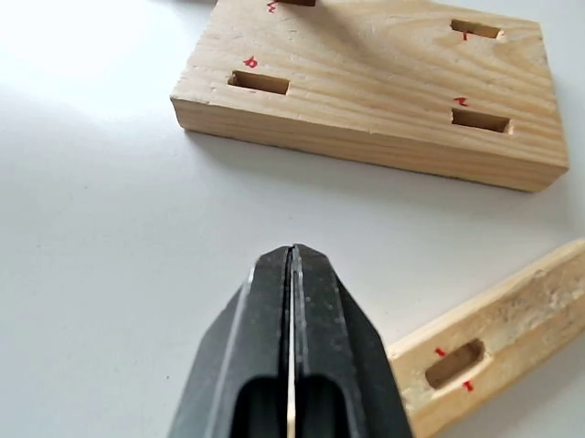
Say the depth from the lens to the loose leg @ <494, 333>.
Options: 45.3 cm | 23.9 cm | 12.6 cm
12.6 cm
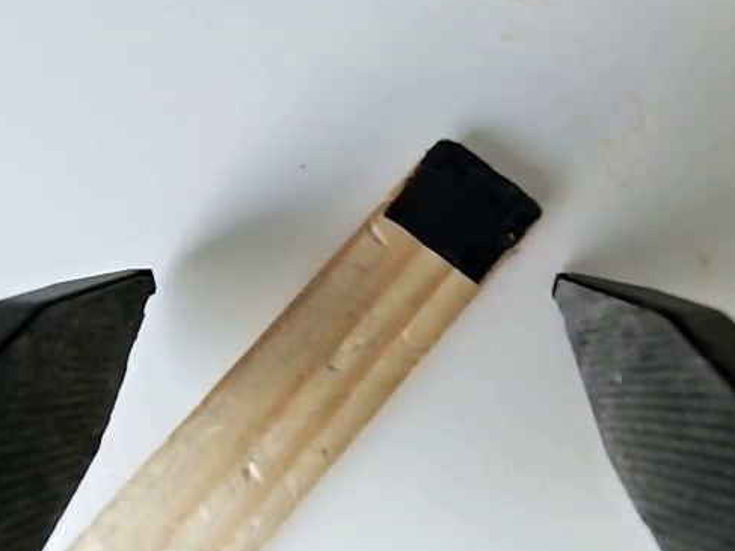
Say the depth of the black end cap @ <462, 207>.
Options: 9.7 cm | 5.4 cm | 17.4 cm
9.7 cm
